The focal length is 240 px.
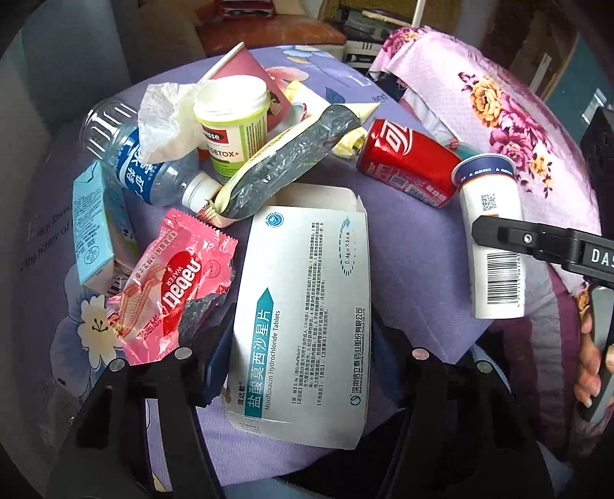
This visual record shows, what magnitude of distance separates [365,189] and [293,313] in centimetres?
15.5

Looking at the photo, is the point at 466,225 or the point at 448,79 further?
the point at 448,79

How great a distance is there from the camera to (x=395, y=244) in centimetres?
19.0

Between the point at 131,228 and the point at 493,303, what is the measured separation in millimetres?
286

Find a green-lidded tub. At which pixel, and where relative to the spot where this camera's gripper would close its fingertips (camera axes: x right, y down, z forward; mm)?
(230, 127), offset (-46, -116, 6)

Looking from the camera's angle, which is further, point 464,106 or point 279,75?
point 464,106

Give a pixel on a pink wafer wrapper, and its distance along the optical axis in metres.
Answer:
(173, 284), 0.137 metres

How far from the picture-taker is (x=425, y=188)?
0.19 metres

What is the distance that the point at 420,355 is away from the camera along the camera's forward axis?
0.07 meters

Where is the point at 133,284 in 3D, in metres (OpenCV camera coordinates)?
(-0.110, 0.023, 0.126)

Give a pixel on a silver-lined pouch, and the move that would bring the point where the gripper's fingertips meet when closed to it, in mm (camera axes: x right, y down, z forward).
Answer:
[284,165], offset (-8, -77, -18)

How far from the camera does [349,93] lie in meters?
0.29

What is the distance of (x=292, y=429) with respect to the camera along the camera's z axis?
77 millimetres

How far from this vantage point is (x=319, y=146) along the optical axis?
0.12 metres

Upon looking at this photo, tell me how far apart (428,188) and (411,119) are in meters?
0.17

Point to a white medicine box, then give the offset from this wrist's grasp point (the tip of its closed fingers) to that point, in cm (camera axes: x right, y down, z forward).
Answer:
(307, 303), offset (0.3, -1.1, -3.1)

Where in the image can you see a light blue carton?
(92, 227)

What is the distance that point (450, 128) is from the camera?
1.610 ft

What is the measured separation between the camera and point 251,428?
7.9 centimetres

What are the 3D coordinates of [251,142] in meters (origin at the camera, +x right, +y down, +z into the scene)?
(-0.036, -0.079, 0.158)

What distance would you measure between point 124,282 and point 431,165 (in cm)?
26.0

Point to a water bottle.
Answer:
(138,165)

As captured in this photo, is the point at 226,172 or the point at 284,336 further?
the point at 226,172
